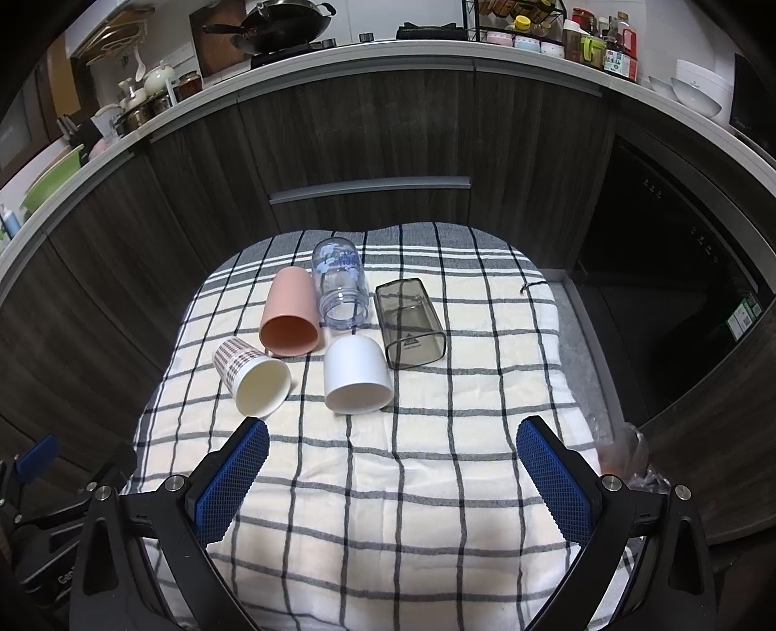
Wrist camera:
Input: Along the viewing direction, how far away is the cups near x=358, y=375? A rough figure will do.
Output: Depth: 28 centimetres.
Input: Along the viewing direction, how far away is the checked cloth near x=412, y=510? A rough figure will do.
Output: Depth: 25 centimetres.
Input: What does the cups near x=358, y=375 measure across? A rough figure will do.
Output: Looks like 7 centimetres.
